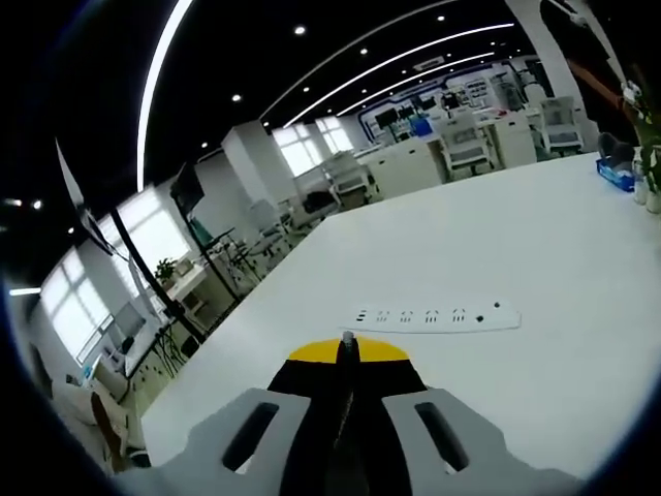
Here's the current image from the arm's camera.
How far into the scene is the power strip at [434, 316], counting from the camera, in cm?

29.4 centimeters

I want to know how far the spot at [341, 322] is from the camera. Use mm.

384 millimeters

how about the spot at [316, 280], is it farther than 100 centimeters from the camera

no

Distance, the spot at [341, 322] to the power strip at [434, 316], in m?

0.170 meters

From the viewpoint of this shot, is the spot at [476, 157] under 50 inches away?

no

